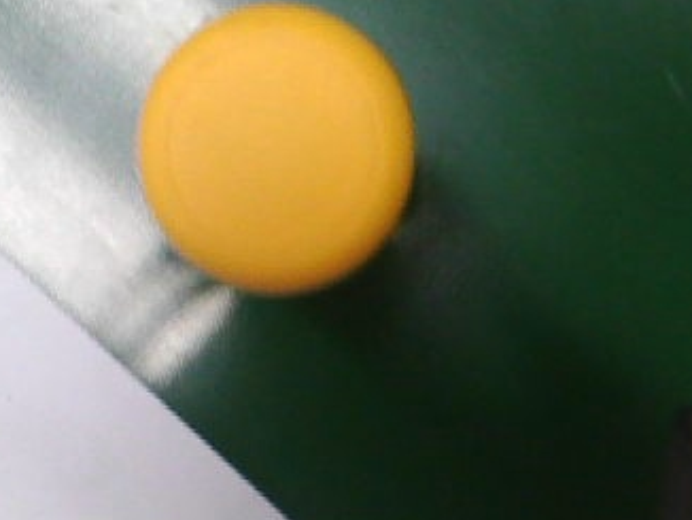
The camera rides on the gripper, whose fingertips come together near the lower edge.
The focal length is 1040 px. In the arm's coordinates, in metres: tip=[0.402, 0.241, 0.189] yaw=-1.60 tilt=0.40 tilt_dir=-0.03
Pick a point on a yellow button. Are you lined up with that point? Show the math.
Yellow button: at (277, 141)
Going straight down, the gripper lands at: (331, 387)
Gap right in the picture ≈ -0.006 m
Gap up in the picture ≈ 0.040 m
Picture right, in the arm's axes = (cos(yaw), sin(yaw)) = (cos(-1.60), sin(-1.60)) = (-0.029, -1.000)
Picture up, in the arm's axes = (-sin(yaw), cos(yaw)) = (1.000, -0.029)
Move = gap right · picture right + gap up · picture up = -0.006 · (-0.029, -1.000) + 0.040 · (1.000, -0.029) = (0.040, 0.005) m
Goal = tip + move = (0.402, 0.241) + (0.040, 0.005) = (0.442, 0.246) m
Length of the move = √(0.040² + 0.005²) = 0.040 m
Lined up (within 0.02 m)? 0.040 ≥ 0.02, so no
